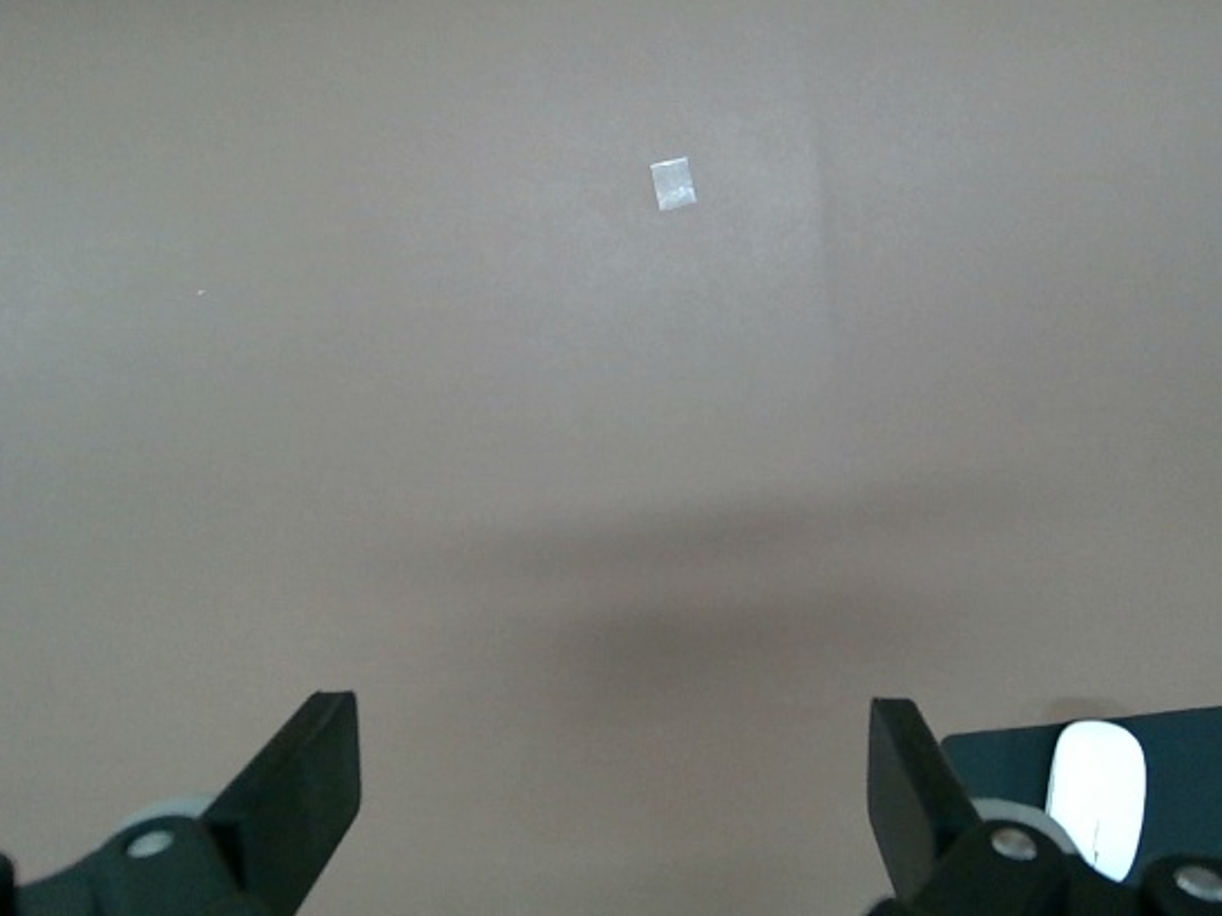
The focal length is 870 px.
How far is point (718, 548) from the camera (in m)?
0.565
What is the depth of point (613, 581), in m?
0.571
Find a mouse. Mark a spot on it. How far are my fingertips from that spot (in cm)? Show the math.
Where the fingertips would meet: pixel (616, 716), depth ≈ 16.4 cm
Mouse: pixel (1098, 765), depth ≈ 54.7 cm
Ahead = object depth - fingertip depth = 54.7 - 16.4 = 38.3 cm
Right of the fingertips ≈ 28.3 cm
Down from the fingertips ≈ 17.7 cm
Distance = √(ahead² + right² + down²) = √(38.3² + 28.3² + 17.7²) = 50.8 cm
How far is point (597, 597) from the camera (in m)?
0.572
